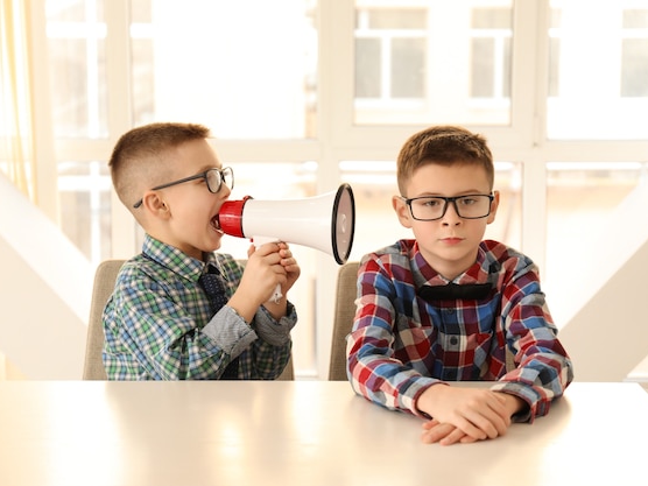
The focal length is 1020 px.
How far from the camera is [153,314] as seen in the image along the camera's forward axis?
2.04 m

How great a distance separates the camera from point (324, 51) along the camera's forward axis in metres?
3.79

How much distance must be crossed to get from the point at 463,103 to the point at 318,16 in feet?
2.09

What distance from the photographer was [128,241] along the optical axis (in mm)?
3934

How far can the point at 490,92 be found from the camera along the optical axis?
12.7 ft

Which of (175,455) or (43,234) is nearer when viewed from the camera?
(175,455)

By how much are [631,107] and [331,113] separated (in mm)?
1146

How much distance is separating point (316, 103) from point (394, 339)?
78.6 inches

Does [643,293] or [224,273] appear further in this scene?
[643,293]

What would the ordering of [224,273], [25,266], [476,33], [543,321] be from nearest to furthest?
[543,321] < [224,273] < [25,266] < [476,33]

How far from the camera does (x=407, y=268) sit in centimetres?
206

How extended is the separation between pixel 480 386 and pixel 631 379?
254 centimetres

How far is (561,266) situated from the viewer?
406cm

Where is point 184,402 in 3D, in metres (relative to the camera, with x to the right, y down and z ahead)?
(-0.23, 0.26, 1.68)

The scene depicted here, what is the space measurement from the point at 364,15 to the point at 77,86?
3.72 feet

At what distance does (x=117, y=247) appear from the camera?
12.9 feet

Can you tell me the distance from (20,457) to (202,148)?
0.97 m

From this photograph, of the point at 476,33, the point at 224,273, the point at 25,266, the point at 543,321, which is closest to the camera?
the point at 543,321

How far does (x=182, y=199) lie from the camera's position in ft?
7.22

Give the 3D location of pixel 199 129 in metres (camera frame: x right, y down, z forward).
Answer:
(-0.28, -0.25, 2.30)

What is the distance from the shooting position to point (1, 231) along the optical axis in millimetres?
3180

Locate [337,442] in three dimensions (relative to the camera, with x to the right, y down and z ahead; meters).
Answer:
(0.02, 0.29, 1.49)

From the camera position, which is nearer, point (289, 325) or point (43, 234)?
point (289, 325)
